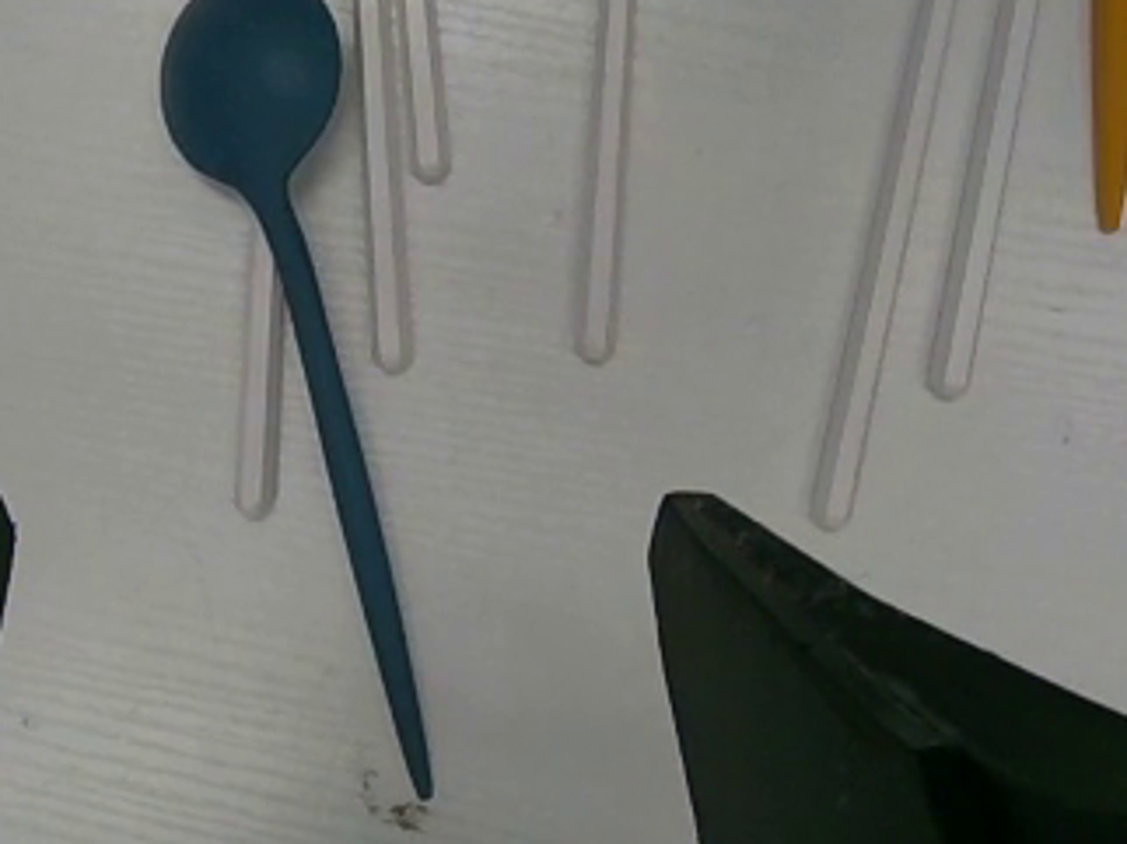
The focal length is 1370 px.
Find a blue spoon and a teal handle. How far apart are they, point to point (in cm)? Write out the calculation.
Blue spoon: pixel (257, 68), depth: about 26.5 cm
Teal handle: pixel (302, 288), depth: about 27.8 cm
Difference in the image plane: about 4.3 cm
Depth difference = 27.8 - 26.5 = 1.3 cm
Distance = sqrt(difference in the image plane^2 + depth difference^2) = sqrt(4.3^2 + 1.3^2) = 4.5 cm
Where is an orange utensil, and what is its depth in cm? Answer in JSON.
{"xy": [1111, 68], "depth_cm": 26.7}
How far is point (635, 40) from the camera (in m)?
0.277
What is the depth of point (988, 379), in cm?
27.5
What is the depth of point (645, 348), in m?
0.280
